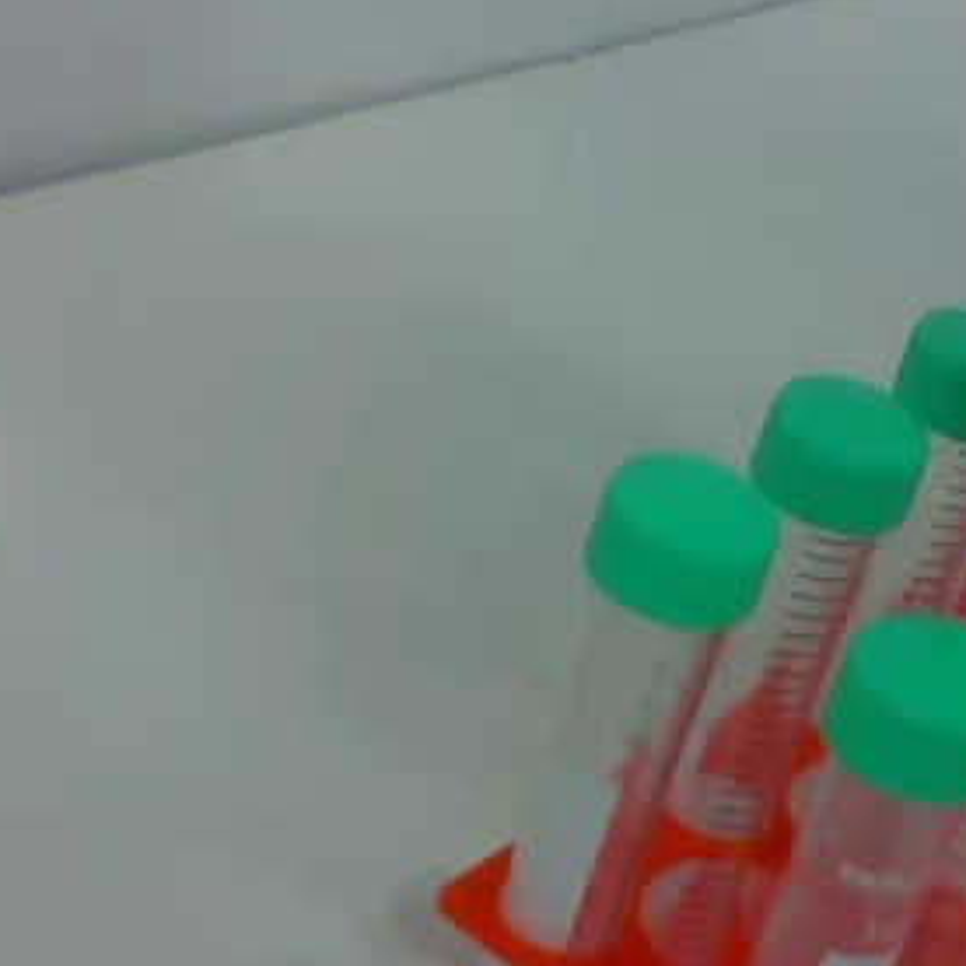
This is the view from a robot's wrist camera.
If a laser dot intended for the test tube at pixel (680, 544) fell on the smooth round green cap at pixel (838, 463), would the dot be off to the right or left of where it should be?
right
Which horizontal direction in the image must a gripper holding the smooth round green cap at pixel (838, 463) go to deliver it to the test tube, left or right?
left
